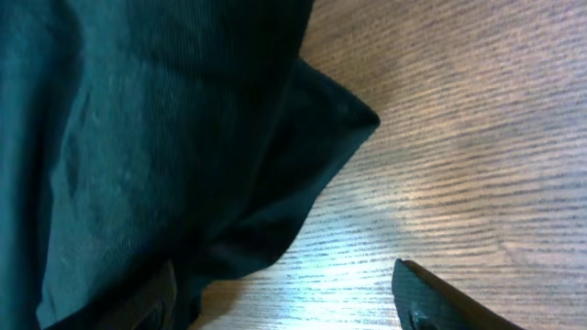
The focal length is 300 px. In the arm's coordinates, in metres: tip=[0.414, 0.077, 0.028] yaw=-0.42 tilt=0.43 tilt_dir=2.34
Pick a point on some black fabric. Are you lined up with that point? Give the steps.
Black fabric: at (180, 136)
Spot straight below the gripper: (325, 223)
Error right in the picture: about -0.019 m
Error up in the picture: about 0.046 m
Picture right, in the arm's axes = (cos(yaw), sin(yaw)) = (cos(-0.42), sin(-0.42)) = (0.913, -0.408)
Picture up, in the arm's axes = (-sin(yaw), cos(yaw)) = (0.408, 0.913)
Move = error right * picture right + error up * picture up = -0.019 * (0.913, -0.408) + 0.046 * (0.408, 0.913) = (0.001, 0.050) m
New position = tip + move = (0.414, 0.077) + (0.001, 0.050) = (0.415, 0.127) m
Length of the move = sqrt(0.001^2 + 0.050^2) = 0.050 m
Lined up (within 0.02 m)? 0.050 >= 0.02, so no
